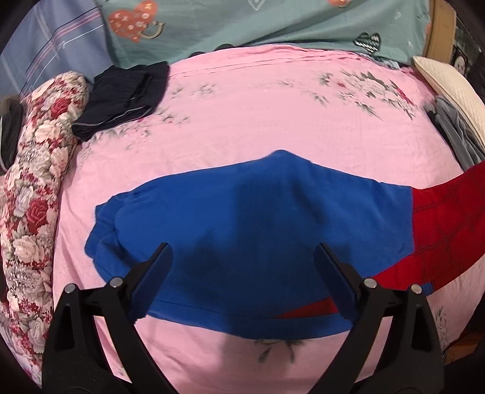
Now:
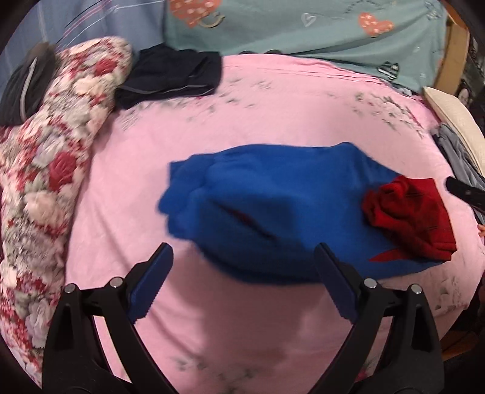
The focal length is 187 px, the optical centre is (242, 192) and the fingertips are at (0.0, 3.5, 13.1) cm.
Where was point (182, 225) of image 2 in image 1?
[104, 267]
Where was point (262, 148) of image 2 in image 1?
[172, 178]
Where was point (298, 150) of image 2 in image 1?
[213, 173]
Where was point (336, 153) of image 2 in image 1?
[264, 167]
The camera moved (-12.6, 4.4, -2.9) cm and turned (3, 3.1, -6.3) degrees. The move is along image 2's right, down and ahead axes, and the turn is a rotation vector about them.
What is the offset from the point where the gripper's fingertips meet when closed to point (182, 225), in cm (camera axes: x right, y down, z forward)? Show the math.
Same point in image 1: (104, 267)
Lens distortion: too large to triangulate
Depth ≈ 18.0 cm
Right of the camera ≈ -6.0 cm
Down from the camera ≈ 3.3 cm
Offset = (right, down, depth) − fingertips = (-6.0, 3.3, 18.0) − (0.0, 3.5, 13.1) = (-6.0, -0.2, 4.9) cm
Between the fingers? no
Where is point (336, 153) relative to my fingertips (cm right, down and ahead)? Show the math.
Same point in image 1: (264, 167)
Lens distortion: too large to triangulate
Depth ≈ 24.2 cm
Right of the camera ≈ 13.6 cm
Down from the camera ≈ -5.7 cm
Offset = (right, down, depth) − fingertips = (13.6, -5.7, 24.2) − (0.0, 3.5, 13.1) = (13.6, -9.2, 11.1) cm
Between the fingers? no
